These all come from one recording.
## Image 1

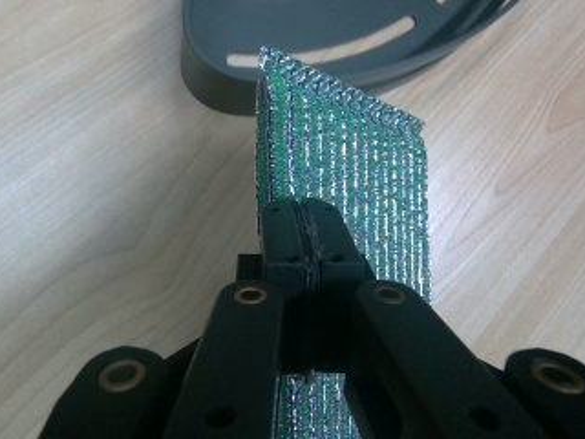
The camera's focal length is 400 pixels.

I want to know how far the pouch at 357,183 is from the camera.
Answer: 5.9 inches
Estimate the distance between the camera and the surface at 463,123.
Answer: 9.6 inches
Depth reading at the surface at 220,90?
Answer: 7.2 inches
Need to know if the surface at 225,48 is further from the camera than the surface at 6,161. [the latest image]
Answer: yes
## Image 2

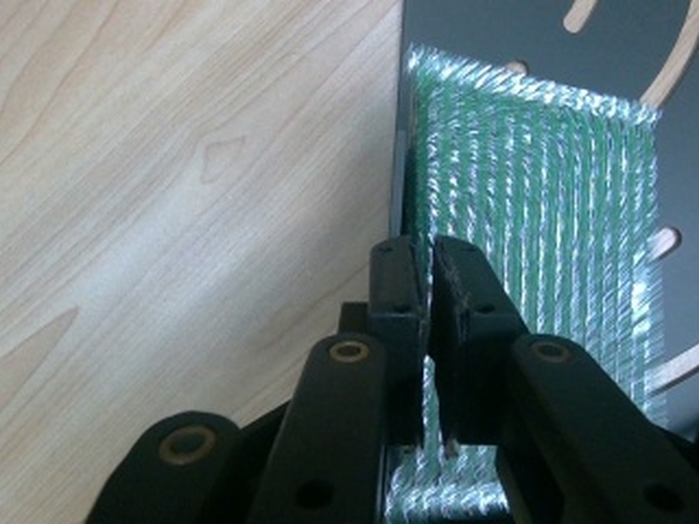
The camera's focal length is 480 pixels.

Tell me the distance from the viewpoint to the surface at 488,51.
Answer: 6.6 inches
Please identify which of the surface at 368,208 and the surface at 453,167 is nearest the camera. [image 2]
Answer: the surface at 453,167
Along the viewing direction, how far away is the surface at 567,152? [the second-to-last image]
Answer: 10.4 inches
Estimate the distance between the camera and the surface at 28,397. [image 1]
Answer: 6.5 inches
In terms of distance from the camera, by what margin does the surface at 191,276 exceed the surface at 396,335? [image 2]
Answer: 3.6 inches
